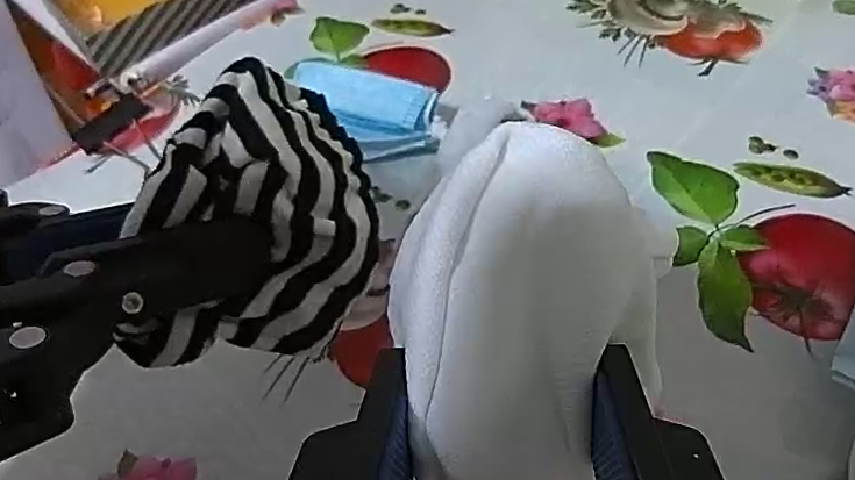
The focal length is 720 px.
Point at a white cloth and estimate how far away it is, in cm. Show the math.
Pixel: (522, 255)
Endpoints: (393, 328), (654, 317)
Size in pixels = sqrt((654 - 393)^2 + (328 - 317)^2) = 261 px
Actual size ≈ 4.3 cm
Depth = focal length * actual size / size in pixels = 720 * 4.3 / 261 = 11.9 cm
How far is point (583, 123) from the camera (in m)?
0.354
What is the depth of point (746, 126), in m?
0.343
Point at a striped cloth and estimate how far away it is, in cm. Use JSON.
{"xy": [266, 208], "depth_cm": 15.8}
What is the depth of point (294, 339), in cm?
17.2
